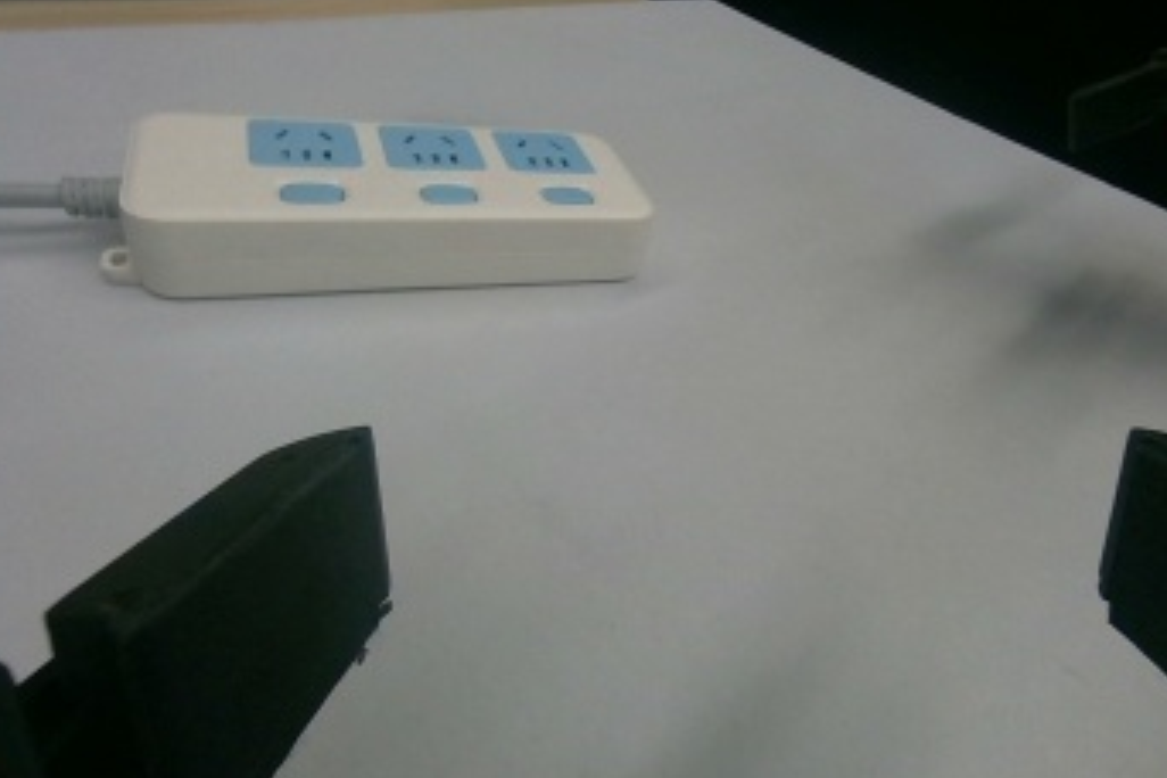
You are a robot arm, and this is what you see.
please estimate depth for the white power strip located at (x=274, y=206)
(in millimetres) About 223 millimetres
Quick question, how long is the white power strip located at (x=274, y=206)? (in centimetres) About 16.5 centimetres
